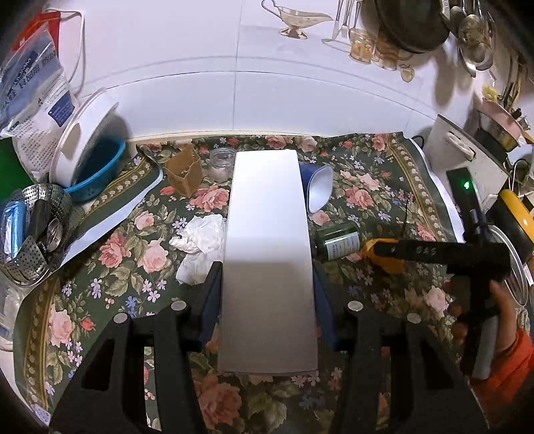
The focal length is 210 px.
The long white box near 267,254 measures 5 centimeters across.
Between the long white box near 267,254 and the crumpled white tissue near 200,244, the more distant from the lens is the crumpled white tissue.
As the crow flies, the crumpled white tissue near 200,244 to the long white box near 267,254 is 11 centimeters.
